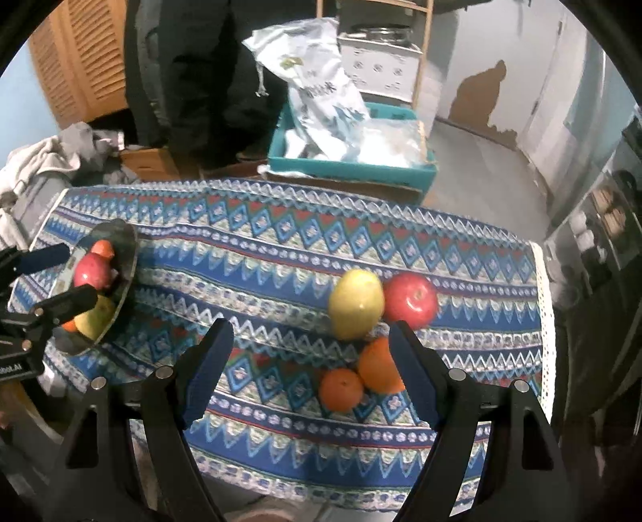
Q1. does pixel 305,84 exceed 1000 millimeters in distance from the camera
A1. no

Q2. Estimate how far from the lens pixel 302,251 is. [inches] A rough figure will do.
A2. 13 inches

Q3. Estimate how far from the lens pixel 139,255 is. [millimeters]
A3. 338 millimeters

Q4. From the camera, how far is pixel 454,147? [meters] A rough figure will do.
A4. 1.10 meters

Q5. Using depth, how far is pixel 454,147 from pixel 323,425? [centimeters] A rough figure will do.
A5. 141 centimeters

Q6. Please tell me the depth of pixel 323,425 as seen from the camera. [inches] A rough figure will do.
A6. 9 inches

